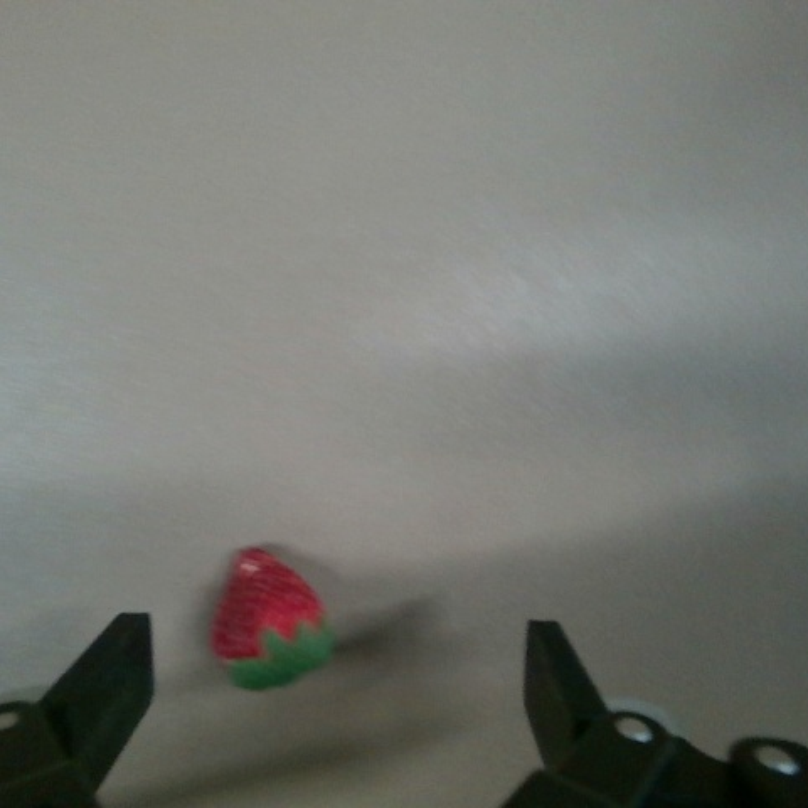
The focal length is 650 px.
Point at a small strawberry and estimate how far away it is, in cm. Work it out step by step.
Location: (271, 638)
Endpoints: (234, 564), (294, 677)
Size in pixels = √((294 − 234)² + (677 − 564)²) = 128 px
Actual size ≈ 3.5 cm
Depth = focal length × actual size / size in pixels = 650 × 3.5 / 128 = 17.8 cm
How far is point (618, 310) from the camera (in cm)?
19.8
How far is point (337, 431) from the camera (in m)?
0.189
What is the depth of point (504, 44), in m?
0.193
